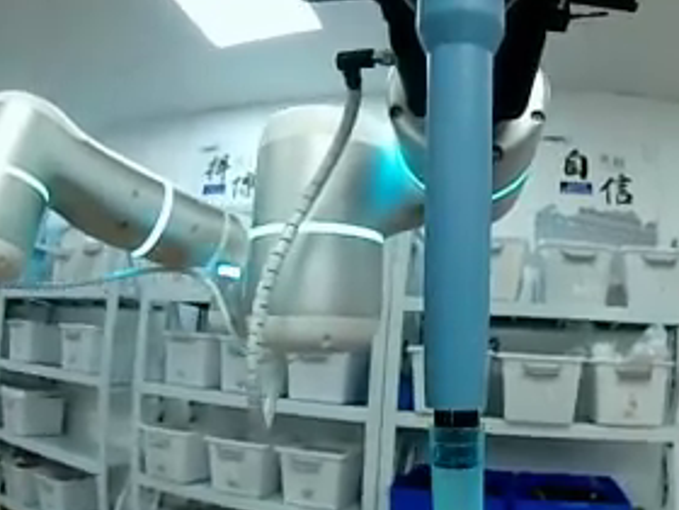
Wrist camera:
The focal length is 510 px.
[INFO] distance from camera to point (284,299): 0.34 meters.
[INFO] point (328,484) compared to point (219,171), nearer: Point (328,484).
[INFO] direct distance point (192,98)–point (328,484): 2.45 meters.
[INFO] point (556,348) z distance from camera: 1.97 meters.
[INFO] viewer distance to point (641,57): 2.01 meters.
[INFO] measured depth of point (590,292): 1.67 meters.
[INFO] point (192,98) camera distance: 3.12 meters.
[INFO] estimated 3D distance, point (590,292) to point (219,171): 2.20 meters.
